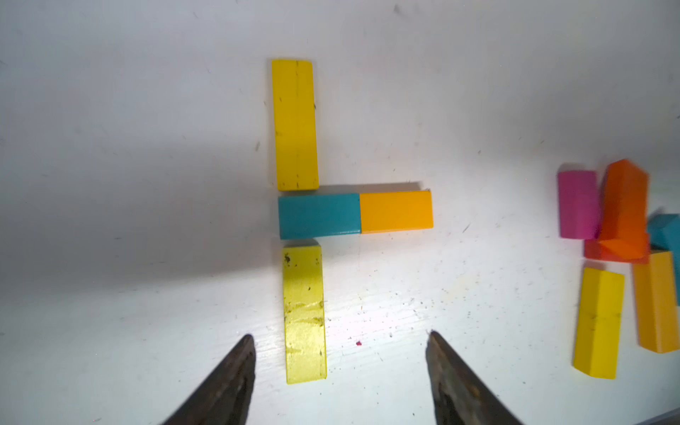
> will need to grip the yellow block at [291, 73], how wide is it
2.9 centimeters
> The teal block at [312, 216] — how long is it?
1: 3.8 centimeters 2: 1.6 centimeters 3: 2.4 centimeters 4: 5.9 centimeters
4
> How do the lime-yellow block at [596, 353] and the yellow block at [291, 73] compare, which is closer to the camera?
1: the lime-yellow block 2: the yellow block
2
> Sanity check: how long is the yellow block at [291, 73] really?
1: 8.9 centimeters 2: 13.0 centimeters 3: 6.1 centimeters
1
